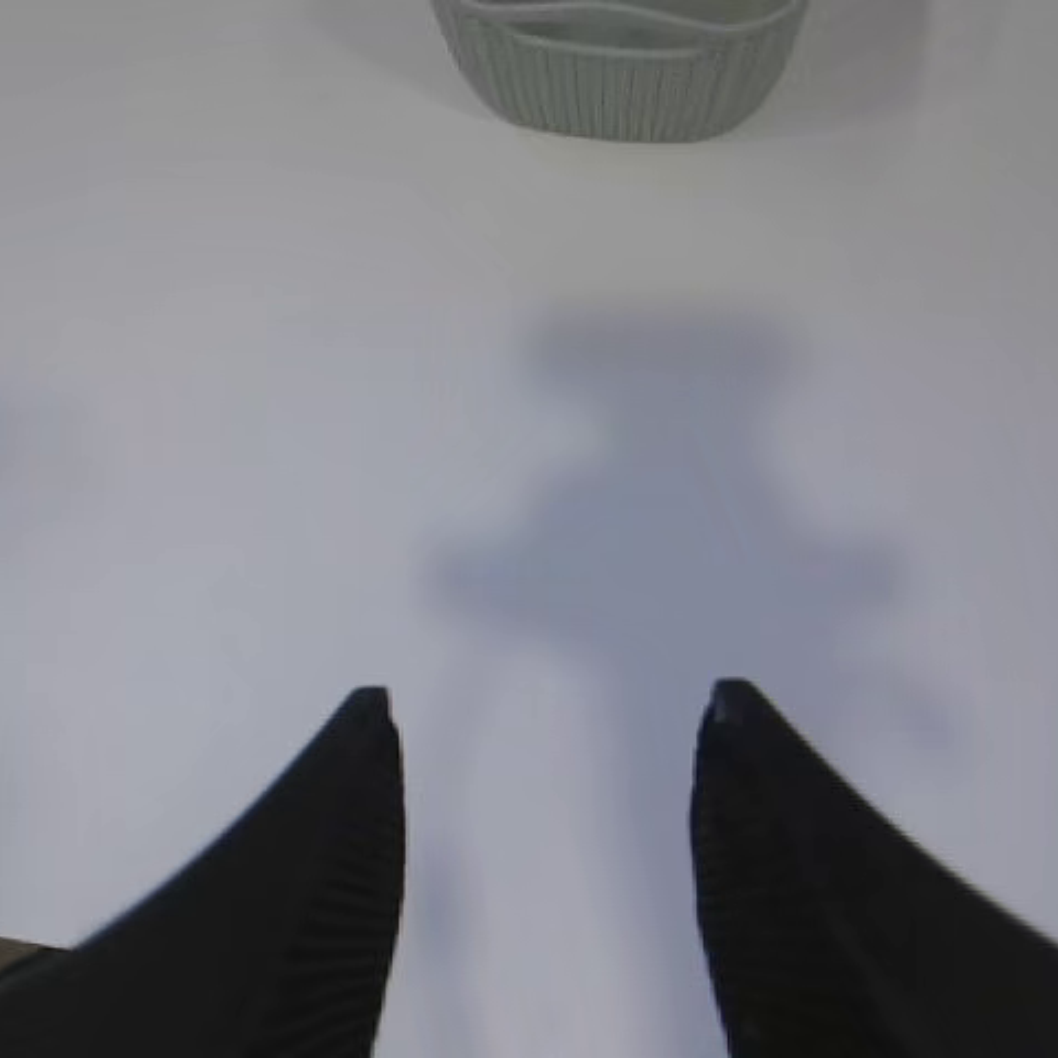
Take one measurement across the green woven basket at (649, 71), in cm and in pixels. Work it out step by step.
Physical size ≈ 12.9 cm
Opposite edges: (461, 70), (781, 70)
Size in pixels = 781 - 461 = 320 px
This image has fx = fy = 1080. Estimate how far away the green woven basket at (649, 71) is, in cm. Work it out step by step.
Depth = focal length · physical size / size in pixels = 1080 · 12.9 / 320 = 43.5 cm
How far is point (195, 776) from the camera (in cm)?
40.6
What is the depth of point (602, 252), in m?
0.463
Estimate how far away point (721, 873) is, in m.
0.106
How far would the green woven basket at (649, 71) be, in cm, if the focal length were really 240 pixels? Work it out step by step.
Depth = focal length · physical size / size in pixels = 240 · 12.9 / 320 = 9.7 cm
